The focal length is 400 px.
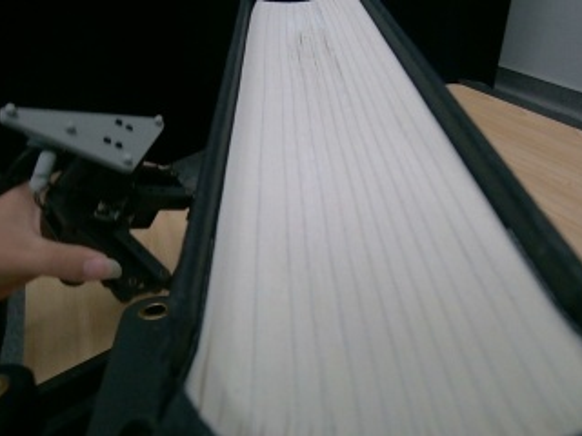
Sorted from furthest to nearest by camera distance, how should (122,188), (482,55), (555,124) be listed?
(482,55) → (555,124) → (122,188)

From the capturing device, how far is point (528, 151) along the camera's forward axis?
1.376 ft

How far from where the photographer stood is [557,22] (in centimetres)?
132.1

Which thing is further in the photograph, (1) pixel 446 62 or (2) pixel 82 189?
(1) pixel 446 62

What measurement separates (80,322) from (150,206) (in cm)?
14.7

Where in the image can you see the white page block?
(361, 226)

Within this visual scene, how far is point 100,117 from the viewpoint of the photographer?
24.8 cm

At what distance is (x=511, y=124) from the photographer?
459 mm

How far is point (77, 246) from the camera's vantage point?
254 mm

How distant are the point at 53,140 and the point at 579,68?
164.0 cm

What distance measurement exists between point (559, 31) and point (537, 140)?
123.2 centimetres

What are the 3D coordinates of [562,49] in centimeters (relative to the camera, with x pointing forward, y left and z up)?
(134.8, -93.7, 58.0)

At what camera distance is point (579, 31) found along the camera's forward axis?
4.196 feet

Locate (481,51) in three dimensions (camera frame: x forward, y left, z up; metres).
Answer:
(1.350, -0.654, 0.573)

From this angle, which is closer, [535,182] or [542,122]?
[535,182]

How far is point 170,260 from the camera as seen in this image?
0.404 metres

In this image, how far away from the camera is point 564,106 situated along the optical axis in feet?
4.662

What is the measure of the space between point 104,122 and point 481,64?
1449 millimetres
